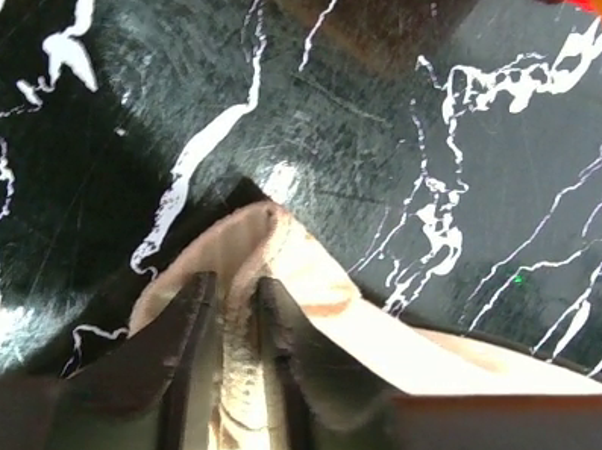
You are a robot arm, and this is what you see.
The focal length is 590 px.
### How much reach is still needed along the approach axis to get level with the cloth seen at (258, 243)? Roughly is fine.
I'd say 0.01 m.

